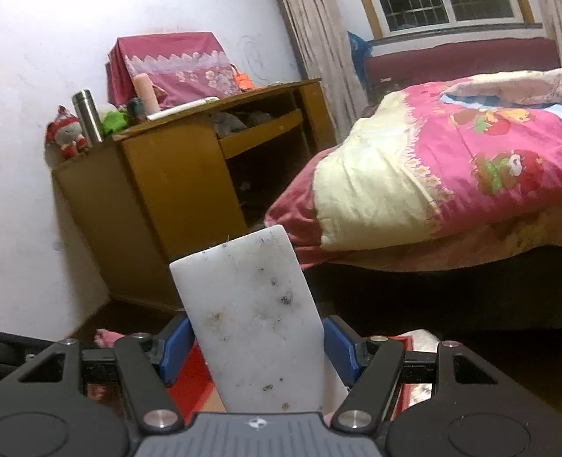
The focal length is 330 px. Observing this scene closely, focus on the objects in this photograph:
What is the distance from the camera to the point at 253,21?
212.6 centimetres

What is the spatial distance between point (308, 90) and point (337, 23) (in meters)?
1.364

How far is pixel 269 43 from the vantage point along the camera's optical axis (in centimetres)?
230.1

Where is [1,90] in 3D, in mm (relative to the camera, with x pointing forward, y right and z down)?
(738, -925, -487)

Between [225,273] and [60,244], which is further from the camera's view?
[60,244]

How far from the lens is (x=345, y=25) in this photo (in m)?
2.415

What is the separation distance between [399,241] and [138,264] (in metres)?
0.752

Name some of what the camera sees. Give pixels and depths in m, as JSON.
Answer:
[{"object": "bed", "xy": [475, 167], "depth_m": 0.389}, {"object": "box", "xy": [190, 384], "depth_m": 0.396}, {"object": "wooden desk", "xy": [183, 183], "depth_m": 0.884}, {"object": "sponge", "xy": [254, 325], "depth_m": 0.122}]

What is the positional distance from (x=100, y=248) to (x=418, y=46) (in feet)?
8.858

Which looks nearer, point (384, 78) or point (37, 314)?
point (37, 314)

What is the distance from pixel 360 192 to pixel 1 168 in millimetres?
1061

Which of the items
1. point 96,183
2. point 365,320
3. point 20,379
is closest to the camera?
point 20,379

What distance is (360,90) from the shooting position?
2542mm

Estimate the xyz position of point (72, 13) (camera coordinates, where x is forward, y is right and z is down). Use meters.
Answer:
(0.941, -0.832, -0.907)

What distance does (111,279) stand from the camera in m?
1.068

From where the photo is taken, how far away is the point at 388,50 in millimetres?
2417

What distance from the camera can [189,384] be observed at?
0.392 m

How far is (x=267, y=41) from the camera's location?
227.0 cm
